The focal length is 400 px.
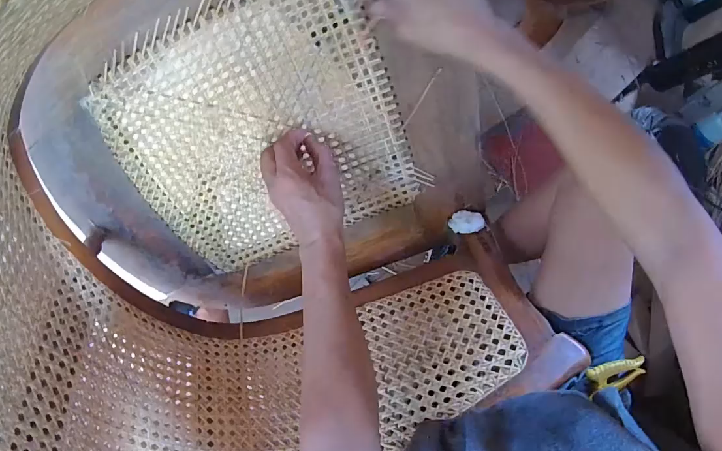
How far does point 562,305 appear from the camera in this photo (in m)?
0.480

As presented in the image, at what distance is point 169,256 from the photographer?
0.529 metres

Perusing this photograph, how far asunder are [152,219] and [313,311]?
0.857ft

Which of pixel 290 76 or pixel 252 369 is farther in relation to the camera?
pixel 252 369

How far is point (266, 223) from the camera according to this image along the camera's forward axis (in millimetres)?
538

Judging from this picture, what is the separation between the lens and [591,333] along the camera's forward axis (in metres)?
0.438

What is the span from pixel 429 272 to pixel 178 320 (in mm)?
367

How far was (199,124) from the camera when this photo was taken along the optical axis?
16.51 inches

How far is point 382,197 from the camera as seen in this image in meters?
0.554

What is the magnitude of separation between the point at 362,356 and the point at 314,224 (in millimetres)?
144

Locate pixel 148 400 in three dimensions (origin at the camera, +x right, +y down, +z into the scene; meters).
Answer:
(-0.249, 0.201, 0.391)

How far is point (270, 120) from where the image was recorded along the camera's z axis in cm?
44.2

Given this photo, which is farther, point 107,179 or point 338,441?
point 107,179

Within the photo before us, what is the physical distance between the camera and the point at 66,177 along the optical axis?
0.408m

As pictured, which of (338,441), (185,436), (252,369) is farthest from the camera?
(252,369)

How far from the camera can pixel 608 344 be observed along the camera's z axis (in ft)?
1.427

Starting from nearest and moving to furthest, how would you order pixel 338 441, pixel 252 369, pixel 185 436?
1. pixel 338 441
2. pixel 185 436
3. pixel 252 369

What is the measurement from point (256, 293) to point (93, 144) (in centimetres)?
34.0

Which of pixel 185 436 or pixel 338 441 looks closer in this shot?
pixel 338 441

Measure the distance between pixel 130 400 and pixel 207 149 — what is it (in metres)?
0.307

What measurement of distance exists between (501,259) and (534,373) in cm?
17.9

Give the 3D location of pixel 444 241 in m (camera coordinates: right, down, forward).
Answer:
(0.132, 0.024, 0.631)

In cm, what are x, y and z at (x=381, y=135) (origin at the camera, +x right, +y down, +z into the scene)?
(2.7, -11.2, 49.2)
